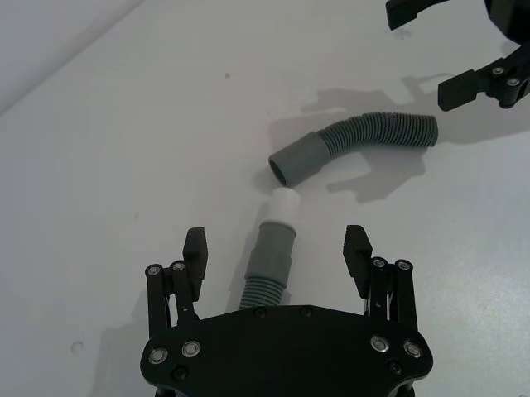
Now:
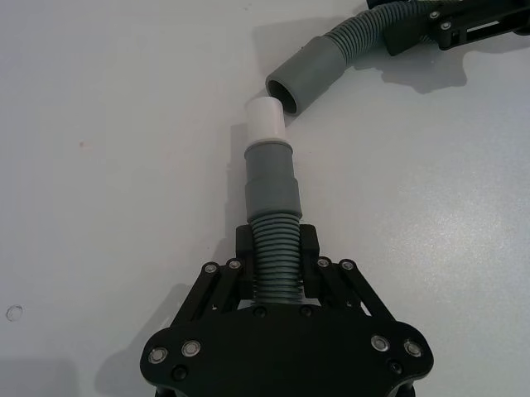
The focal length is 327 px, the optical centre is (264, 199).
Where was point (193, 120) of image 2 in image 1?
[220, 212]
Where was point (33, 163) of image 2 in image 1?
[108, 244]
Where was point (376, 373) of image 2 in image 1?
on the gripper
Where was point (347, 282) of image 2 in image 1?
on the gripper
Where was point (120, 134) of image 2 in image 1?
[168, 223]
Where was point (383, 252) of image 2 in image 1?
hidden
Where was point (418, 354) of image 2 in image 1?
on the gripper
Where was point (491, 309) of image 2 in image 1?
[456, 377]
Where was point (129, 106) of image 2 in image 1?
[175, 202]
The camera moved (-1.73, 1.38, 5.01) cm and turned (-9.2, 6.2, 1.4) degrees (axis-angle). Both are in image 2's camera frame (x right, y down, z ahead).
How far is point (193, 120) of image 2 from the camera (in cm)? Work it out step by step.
In image 1: (220, 212)
Lens distortion: small
With the camera's turn undone = (220, 212) rotated by (9.2, -6.2, -1.4) degrees = (183, 161)
Disparity in y = 161 - 120 = 41 px
Pixels from centre = 161 - 199 = -38 px
Depth = (focal length * move down - pixels from centre * move ahead) / disparity = (327 * 1.38 - (-38) * 5.01) / 41 = (451.26 - (-190.38)) / 41 = 641.64 / 41 = 15.6 cm
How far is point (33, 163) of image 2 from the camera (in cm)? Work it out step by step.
In image 1: (108, 244)
Lens distortion: small
With the camera's turn undone = (108, 244) rotated by (9.2, -6.2, -1.4) degrees = (65, 197)
Disparity in y = 197 - 163 = 34 px
Pixels from centre = 197 - 199 = -2 px
Depth = (focal length * move down - pixels from centre * move ahead) / disparity = (327 * 1.38 - (-2) * 5.01) / 34 = (451.26 - (-10.02)) / 34 = 461.28 / 34 = 13.6 cm
